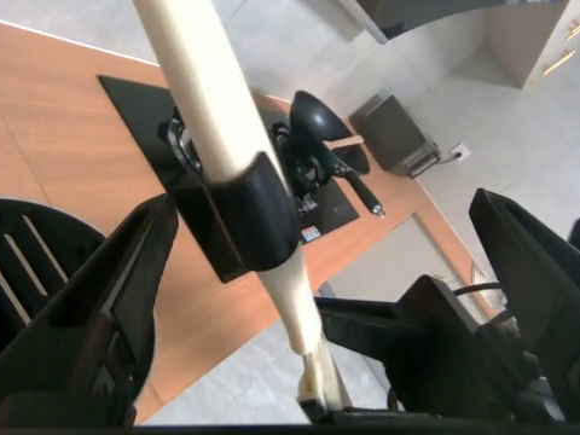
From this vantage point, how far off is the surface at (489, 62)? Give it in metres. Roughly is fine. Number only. 1.87
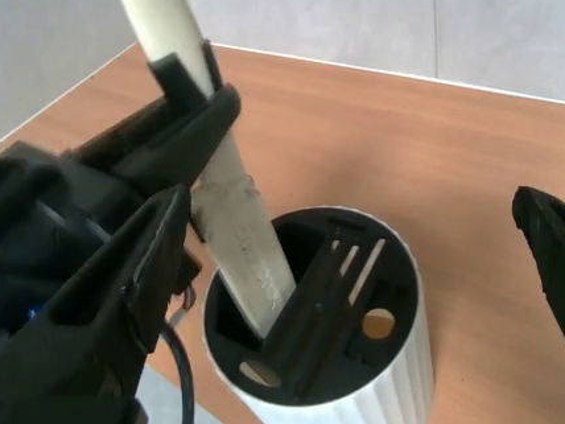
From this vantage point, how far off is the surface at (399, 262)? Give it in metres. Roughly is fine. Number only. 0.29
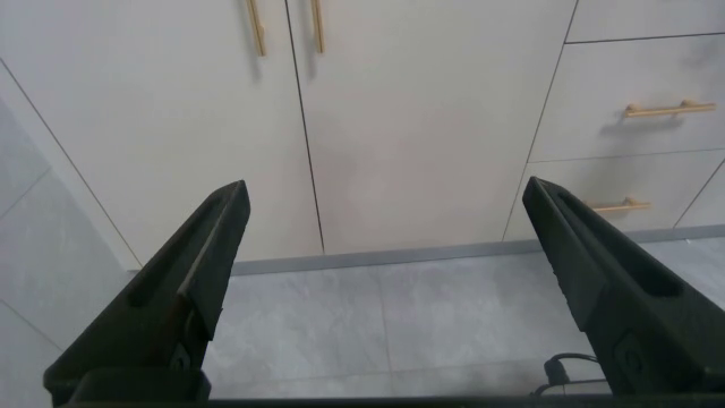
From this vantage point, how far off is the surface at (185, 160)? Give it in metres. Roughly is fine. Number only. 0.65
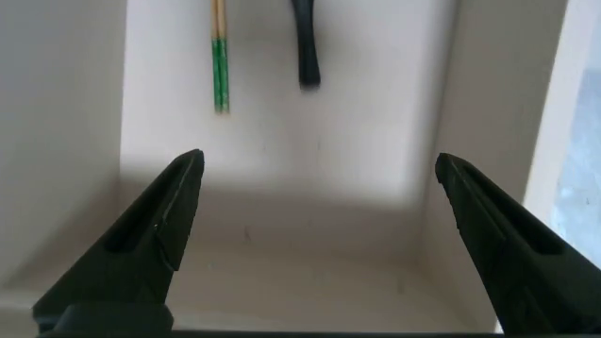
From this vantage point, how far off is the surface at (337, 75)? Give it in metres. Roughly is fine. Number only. 0.32
